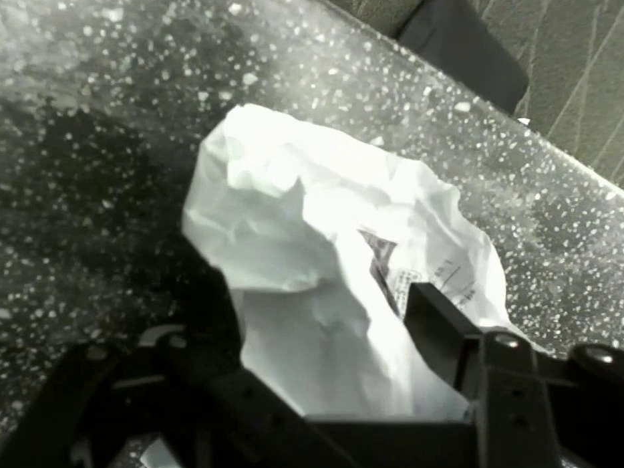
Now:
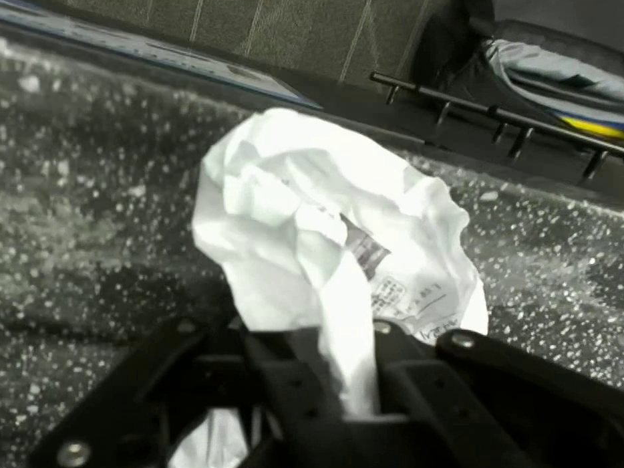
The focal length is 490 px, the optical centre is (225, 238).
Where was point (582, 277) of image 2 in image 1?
[528, 213]
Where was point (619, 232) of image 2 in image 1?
[561, 170]
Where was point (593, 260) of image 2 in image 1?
[538, 196]
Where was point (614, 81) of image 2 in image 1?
hidden
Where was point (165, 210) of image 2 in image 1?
[142, 46]
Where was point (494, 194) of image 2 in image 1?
[466, 106]
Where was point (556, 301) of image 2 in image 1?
[504, 236]
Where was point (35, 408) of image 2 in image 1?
out of view
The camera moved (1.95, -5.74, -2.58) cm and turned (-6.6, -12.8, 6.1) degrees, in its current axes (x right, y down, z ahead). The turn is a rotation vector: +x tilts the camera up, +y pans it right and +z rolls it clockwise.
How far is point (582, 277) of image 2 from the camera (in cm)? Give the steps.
Same point in image 1: (528, 213)
Lens distortion: small
Corrected for the turn = (528, 213) rotated by (6.6, 12.8, -6.1) degrees = (706, 99)
Disparity in y = 99 − 277 = -178 px
Pixels from centre = 99 − 238 = -139 px
Depth = (focal length × move down − pixels from centre × move ahead) / disparity = (490 × (-5.74) − (-139) × (-2.58)) / (-178) = (-2812.6 − 358.62) / (-178) = -3171.22 / (-178) = 17.8 cm
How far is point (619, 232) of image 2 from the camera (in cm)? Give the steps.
Same point in image 1: (561, 170)
Lens distortion: small
Corrected for the turn = (561, 170) rotated by (6.6, 12.8, -6.1) degrees = (754, 38)
Disparity in y = 38 − 232 = -194 px
Pixels from centre = 38 − 238 = -200 px
Depth = (focal length × move down − pixels from centre × move ahead) / disparity = (490 × (-5.74) − (-200) × (-2.58)) / (-194) = (-2812.6 − 516) / (-194) = -3328.6 / (-194) = 17.2 cm
